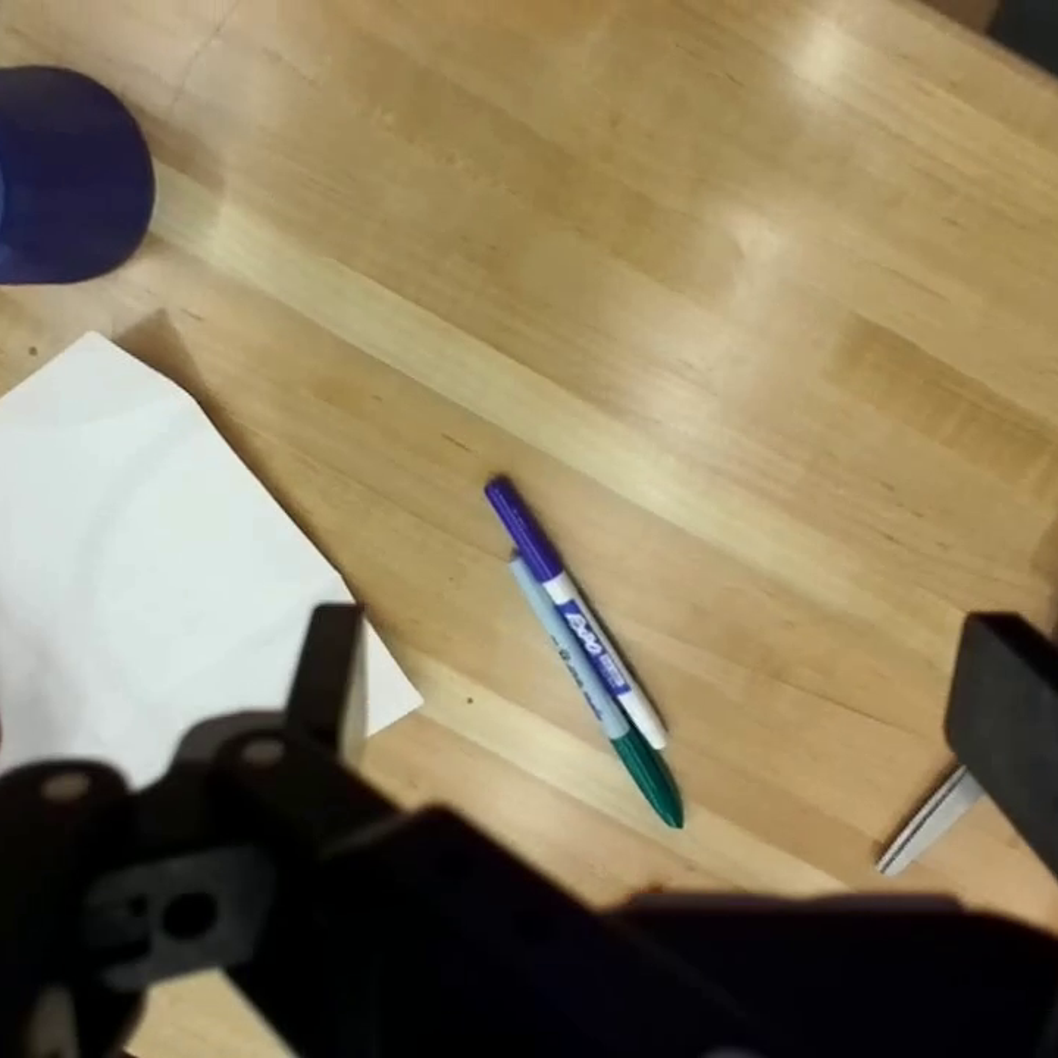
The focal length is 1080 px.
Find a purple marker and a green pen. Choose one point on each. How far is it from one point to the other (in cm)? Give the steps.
Purple marker: at (532, 545), depth ≈ 43.6 cm
Green pen: at (637, 754), depth ≈ 46.0 cm
Difference in the image plane ≈ 10.1 cm
Depth difference = 46.0 - 43.6 = 2.4 cm
Total distance = sqrt(difference in the image plane^2 + depth difference^2) = sqrt(10.1^2 + 2.4^2) = 10.4 cm
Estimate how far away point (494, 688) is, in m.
0.47
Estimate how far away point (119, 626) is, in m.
0.48
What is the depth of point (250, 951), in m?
0.11
